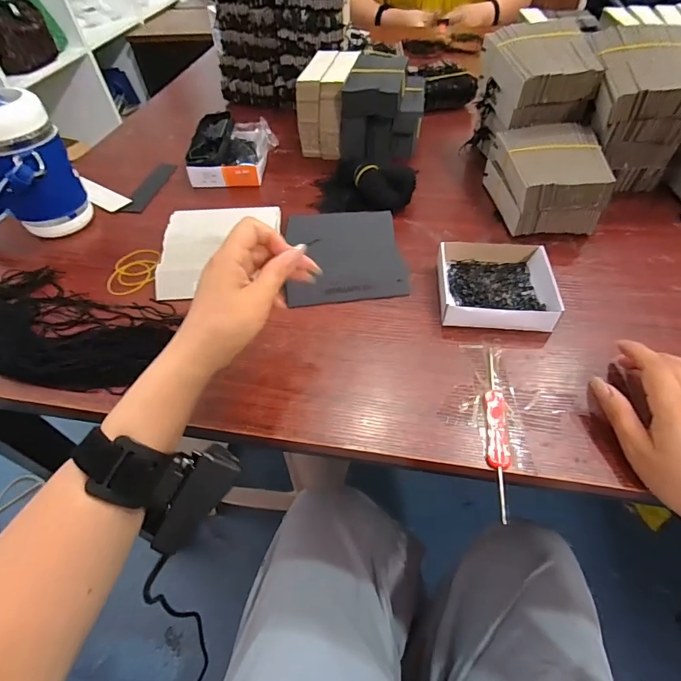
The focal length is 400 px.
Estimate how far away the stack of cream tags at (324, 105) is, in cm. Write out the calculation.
Edges: (331, 51), (310, 158)
True span across the view ≈ 16.5 cm
Span in pixels = sqrt((331 - 310)^2 + (158 - 51)^2) = 109 px
Depth = focal length * true span / span in pixels = 400 * 16.5 / 109 = 60.6 cm
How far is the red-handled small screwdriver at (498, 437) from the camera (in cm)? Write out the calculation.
Edges: (494, 354), (500, 521)
True span across the view ≈ 13.1 cm
Span in pixels = sqrt((500 - 494)^2 + (521 - 354)^2) = 167 px
Depth = focal length * true span / span in pixels = 400 * 13.1 / 167 = 31.4 cm
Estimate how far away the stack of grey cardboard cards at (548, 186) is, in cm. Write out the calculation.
Edges: (482, 180), (615, 179)
True span across the view ≈ 15.9 cm
Span in pixels = sqrt((615 - 482)^2 + (180 - 179)^2) = 133 px
Depth = focal length * true span / span in pixels = 400 * 15.9 / 133 = 47.8 cm
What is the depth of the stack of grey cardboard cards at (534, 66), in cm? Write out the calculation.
Edges: (481, 71), (603, 71)
True span across the view ≈ 15.4 cm
Span in pixels = 603 - 481 = 122 px
Depth = focal length * true span / span in pixels = 400 * 15.4 / 122 = 50.5 cm
